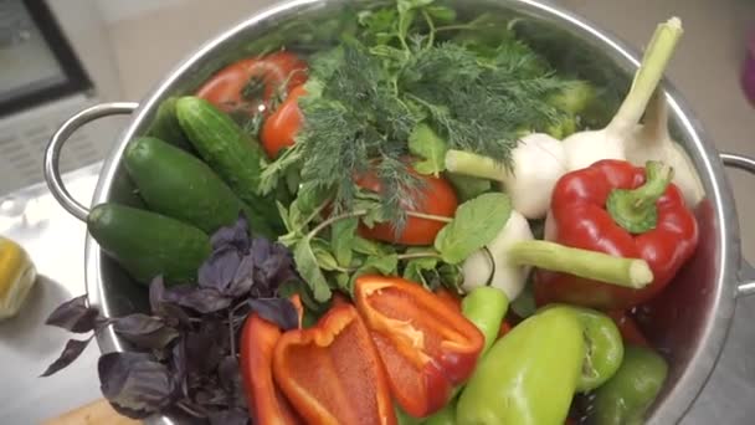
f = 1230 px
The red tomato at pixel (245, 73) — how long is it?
74mm
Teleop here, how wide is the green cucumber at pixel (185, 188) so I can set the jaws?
37mm
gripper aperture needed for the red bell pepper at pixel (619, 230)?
88mm
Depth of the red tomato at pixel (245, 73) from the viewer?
799mm
